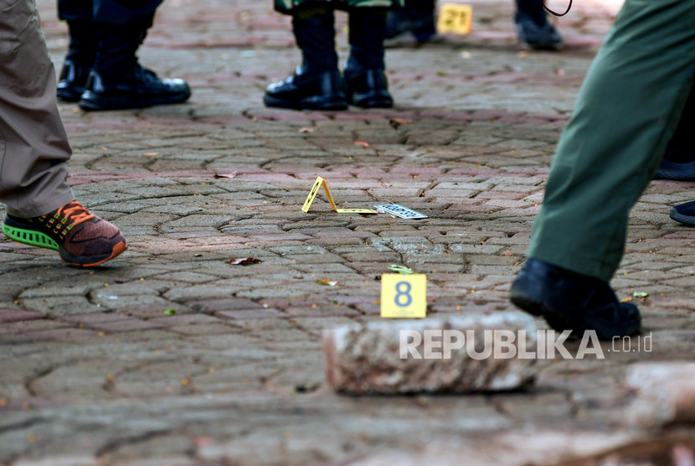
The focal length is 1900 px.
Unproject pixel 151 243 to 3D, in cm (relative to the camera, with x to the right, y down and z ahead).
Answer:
(-69, 4, 671)

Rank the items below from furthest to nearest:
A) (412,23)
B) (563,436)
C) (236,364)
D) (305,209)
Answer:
(412,23) → (305,209) → (236,364) → (563,436)

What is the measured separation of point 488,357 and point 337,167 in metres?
5.17

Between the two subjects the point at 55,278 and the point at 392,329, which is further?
the point at 55,278

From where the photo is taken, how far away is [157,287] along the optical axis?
5684 mm

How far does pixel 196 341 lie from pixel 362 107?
721cm

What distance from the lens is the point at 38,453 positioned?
11.1ft

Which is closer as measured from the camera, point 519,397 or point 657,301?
point 519,397

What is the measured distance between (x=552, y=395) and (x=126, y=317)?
1561 millimetres

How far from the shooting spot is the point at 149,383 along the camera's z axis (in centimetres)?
423

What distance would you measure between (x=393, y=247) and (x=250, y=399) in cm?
266

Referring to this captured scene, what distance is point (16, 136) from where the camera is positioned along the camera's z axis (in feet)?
19.2

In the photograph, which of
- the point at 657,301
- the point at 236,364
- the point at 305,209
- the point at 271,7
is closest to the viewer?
the point at 236,364

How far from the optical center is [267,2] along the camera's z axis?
78.5 ft

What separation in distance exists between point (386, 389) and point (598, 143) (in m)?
0.86

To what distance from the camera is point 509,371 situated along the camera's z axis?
3980mm

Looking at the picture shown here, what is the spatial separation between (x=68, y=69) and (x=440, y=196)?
15.0ft

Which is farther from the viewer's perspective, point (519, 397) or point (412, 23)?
point (412, 23)

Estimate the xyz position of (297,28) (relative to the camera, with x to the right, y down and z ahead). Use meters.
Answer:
(-0.29, -1.21, 11.26)

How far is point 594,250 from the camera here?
4457mm

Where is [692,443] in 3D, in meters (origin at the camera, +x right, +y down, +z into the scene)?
(0.60, 0.37, 3.31)

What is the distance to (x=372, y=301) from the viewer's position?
214 inches

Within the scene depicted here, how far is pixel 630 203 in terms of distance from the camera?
444cm
